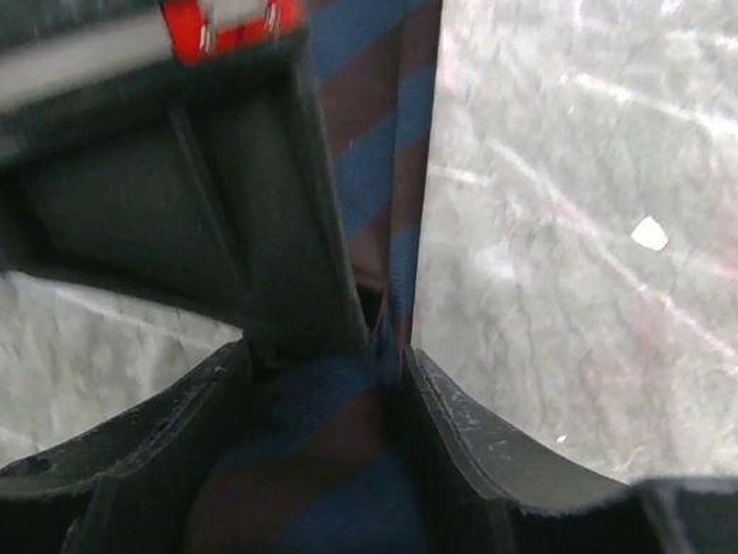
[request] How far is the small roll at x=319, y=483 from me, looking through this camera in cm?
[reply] 14.0
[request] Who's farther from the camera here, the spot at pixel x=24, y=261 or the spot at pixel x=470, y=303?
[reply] spot at pixel x=470, y=303
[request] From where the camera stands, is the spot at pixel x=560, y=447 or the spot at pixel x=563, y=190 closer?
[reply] spot at pixel x=560, y=447
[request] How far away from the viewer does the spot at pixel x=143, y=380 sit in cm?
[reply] 16.3
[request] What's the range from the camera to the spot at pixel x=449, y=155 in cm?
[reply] 19.3
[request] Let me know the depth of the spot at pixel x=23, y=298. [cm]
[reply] 16.9
